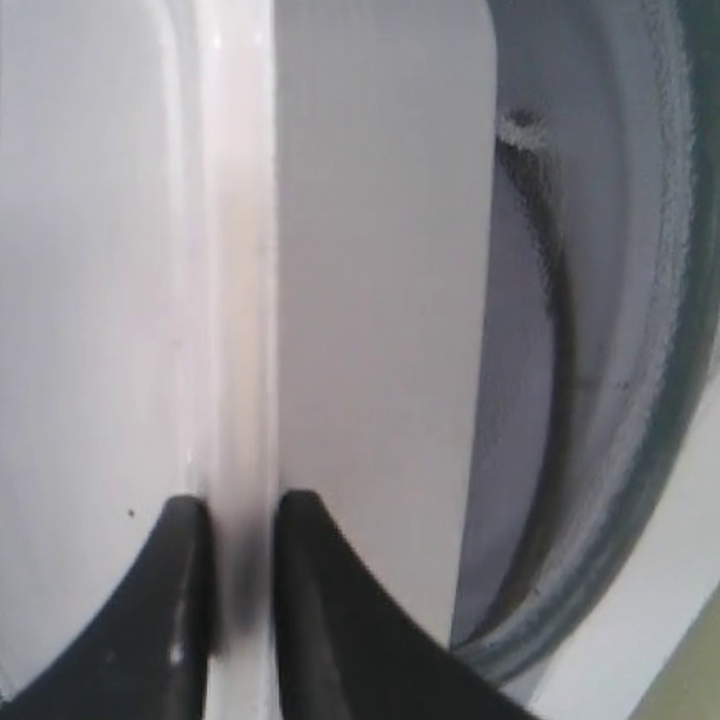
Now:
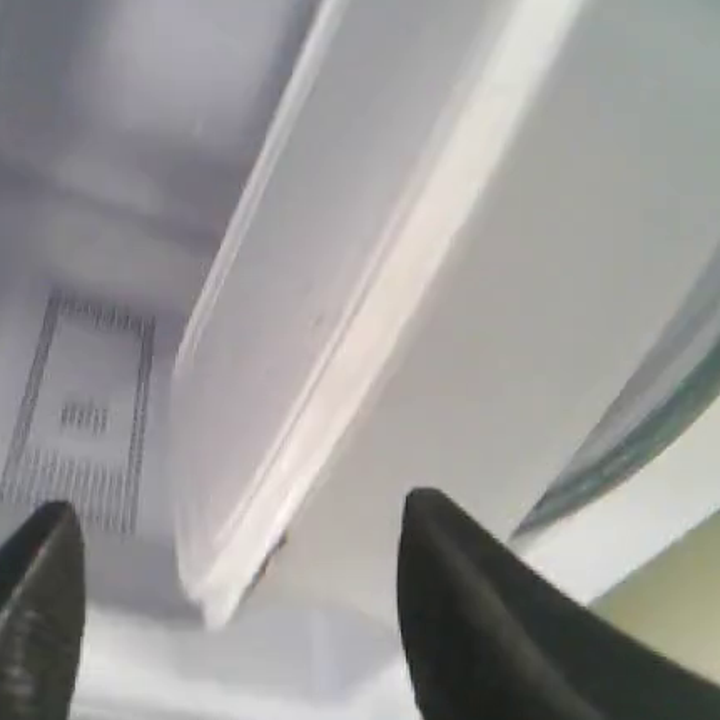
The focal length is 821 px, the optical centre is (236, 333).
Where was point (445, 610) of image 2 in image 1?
on the gripper
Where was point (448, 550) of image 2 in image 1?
on the gripper
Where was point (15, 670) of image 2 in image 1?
on the gripper
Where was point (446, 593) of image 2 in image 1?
on the gripper
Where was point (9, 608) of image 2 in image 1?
on the gripper
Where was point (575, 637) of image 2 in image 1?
on the gripper
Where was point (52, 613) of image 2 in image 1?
on the gripper
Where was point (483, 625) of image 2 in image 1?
on the gripper
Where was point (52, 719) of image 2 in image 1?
on the gripper
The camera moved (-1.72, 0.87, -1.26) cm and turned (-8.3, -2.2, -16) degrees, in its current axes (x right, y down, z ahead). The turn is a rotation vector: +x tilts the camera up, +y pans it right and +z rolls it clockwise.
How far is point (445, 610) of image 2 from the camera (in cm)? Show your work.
Same point in image 1: it moves with the camera, so can't triangulate
Depth ≈ 9.1 cm
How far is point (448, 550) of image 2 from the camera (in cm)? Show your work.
Same point in image 1: it moves with the camera, so can't triangulate
Depth ≈ 9.8 cm
